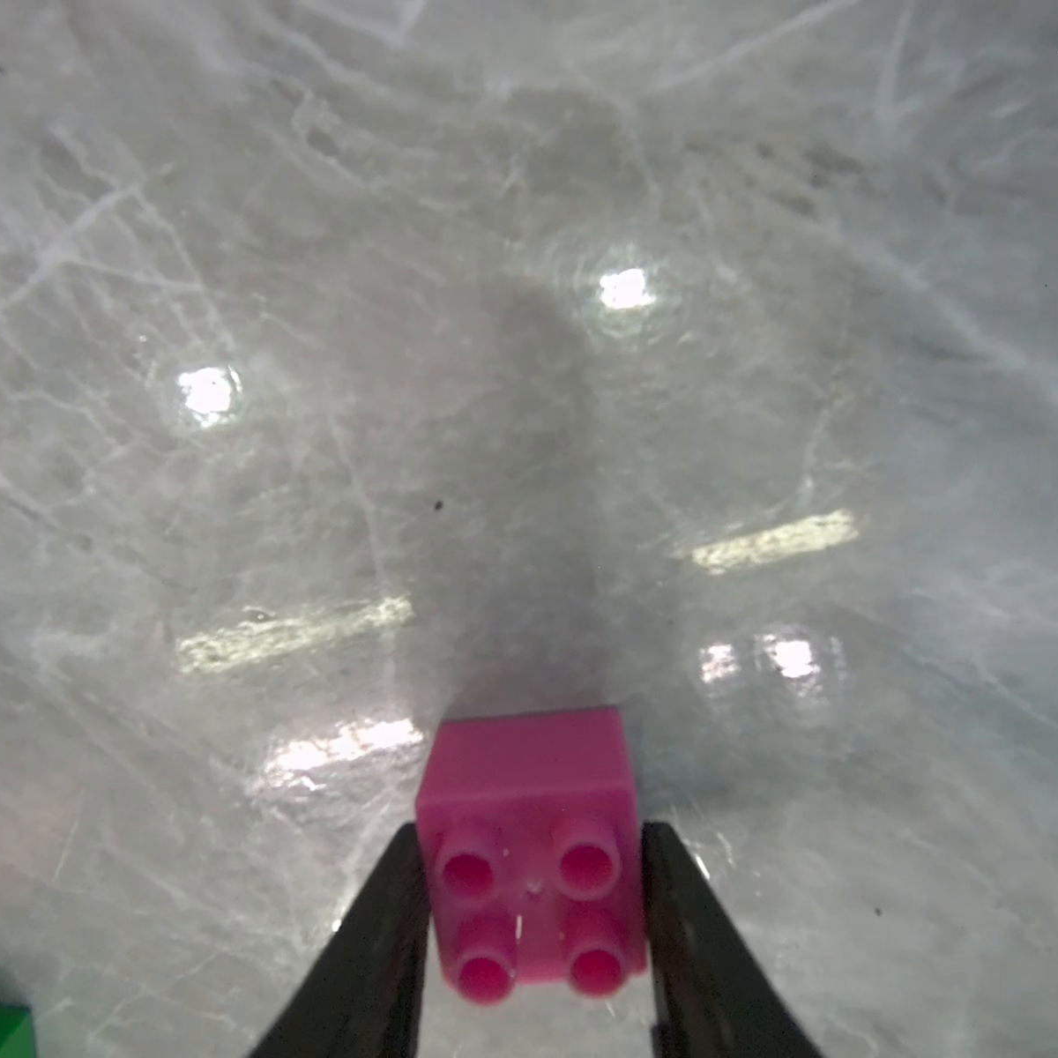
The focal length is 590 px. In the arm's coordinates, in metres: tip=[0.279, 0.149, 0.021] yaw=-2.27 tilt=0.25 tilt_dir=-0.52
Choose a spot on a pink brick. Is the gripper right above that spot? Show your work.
Pink brick: at (525, 761)
Where the gripper would land: (541, 854)
Error right in the picture ~ -0.002 m
Error up in the picture ~ 0.017 m
Picture right, in the arm's axes = (cos(yaw), sin(yaw)) = (cos(-2.27), sin(-2.27)) = (-0.644, -0.765)
Picture up, in the arm's axes = (-sin(yaw), cos(yaw)) = (0.765, -0.644)
Move = error right * picture right + error up * picture up = -0.002 * (-0.644, -0.765) + 0.017 * (0.765, -0.644) = (0.014, -0.009) m
Goal = tip + move = (0.279, 0.149) + (0.014, -0.009) = (0.293, 0.140) m
Distance to move = sqrt(0.014**2 + (-0.009)**2) = 0.017 m
Lined up (within 0.02 m)? 0.017 < 0.02, so yes
